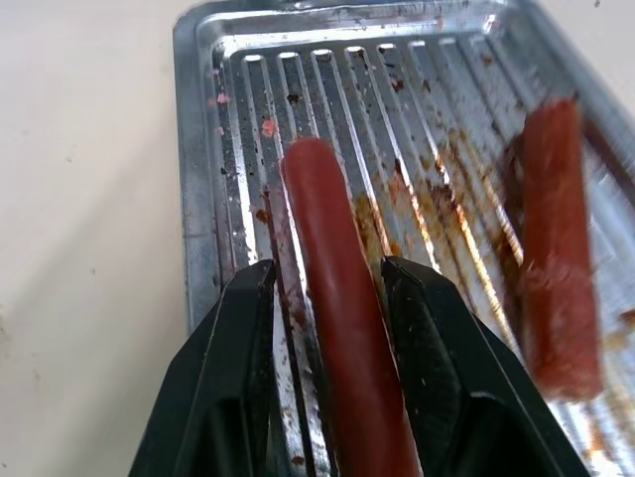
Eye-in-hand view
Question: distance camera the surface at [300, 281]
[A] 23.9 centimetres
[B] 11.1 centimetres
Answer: [B]

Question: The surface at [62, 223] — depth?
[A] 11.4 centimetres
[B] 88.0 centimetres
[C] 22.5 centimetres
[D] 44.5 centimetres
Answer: [A]

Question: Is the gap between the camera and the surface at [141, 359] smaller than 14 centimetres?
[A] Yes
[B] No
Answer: [A]

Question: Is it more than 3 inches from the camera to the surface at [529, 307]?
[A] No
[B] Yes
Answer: [B]

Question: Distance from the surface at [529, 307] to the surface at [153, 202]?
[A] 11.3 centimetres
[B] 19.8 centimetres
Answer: [A]

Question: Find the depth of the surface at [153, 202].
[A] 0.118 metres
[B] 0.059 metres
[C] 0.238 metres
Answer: [A]

